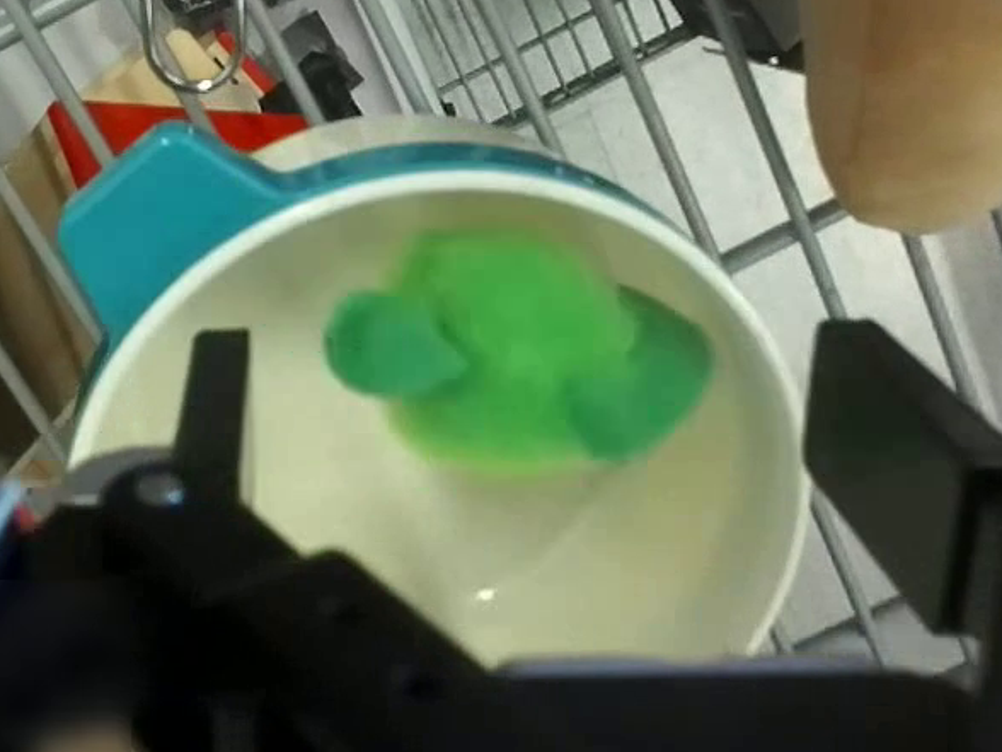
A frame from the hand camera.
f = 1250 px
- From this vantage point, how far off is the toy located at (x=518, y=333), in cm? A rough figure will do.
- ~21 cm
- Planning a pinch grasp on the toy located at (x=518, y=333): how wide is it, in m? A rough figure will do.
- ~0.05 m
